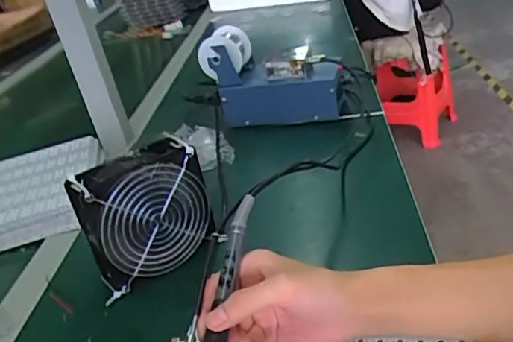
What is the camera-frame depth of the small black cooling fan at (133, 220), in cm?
53.5
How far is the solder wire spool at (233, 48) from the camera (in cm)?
81.1
